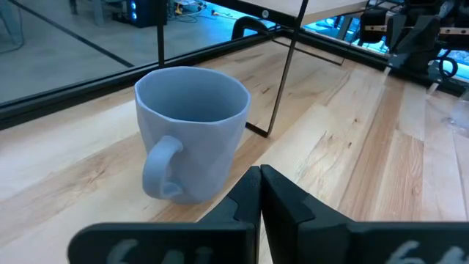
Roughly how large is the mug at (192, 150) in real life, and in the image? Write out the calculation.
Physical size ≈ 12.0 cm
Endpoints: (192, 67), (192, 202)
Size in the image = 202 - 67 = 135 px
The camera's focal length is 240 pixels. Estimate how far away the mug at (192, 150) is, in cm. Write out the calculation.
Distance = focal length × physical size / size in the image = 240 × 12.0 / 135 = 21.3 cm
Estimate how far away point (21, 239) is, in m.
0.17
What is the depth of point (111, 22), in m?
3.16
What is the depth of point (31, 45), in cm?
225.7
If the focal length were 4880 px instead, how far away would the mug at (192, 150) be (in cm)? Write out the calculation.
Distance = focal length × physical size / size in the image = 4880 × 12.0 / 135 = 433.8 cm
